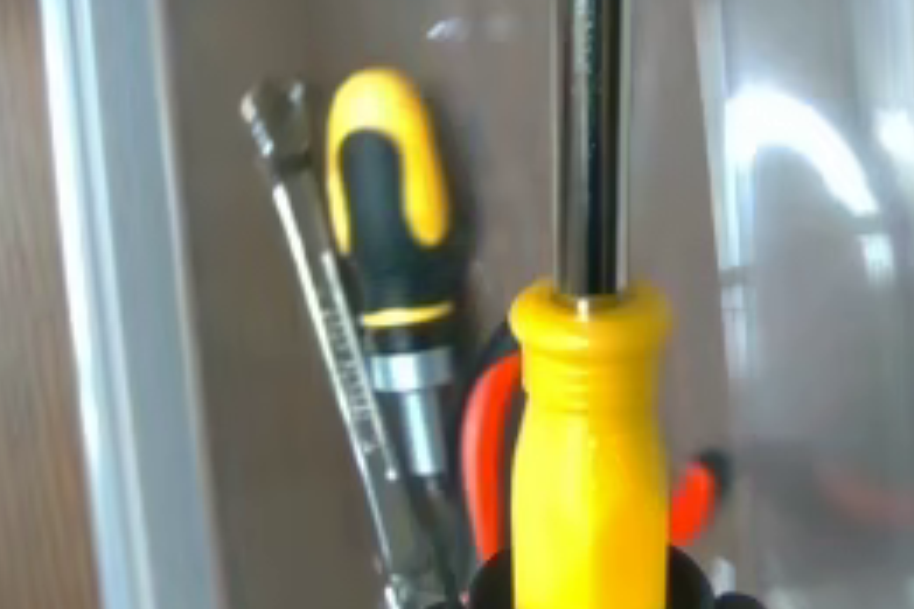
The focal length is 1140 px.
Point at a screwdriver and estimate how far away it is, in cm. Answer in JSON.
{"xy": [383, 176], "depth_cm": 29.7}
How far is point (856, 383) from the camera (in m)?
0.369
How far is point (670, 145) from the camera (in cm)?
35.2
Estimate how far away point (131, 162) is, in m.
0.312
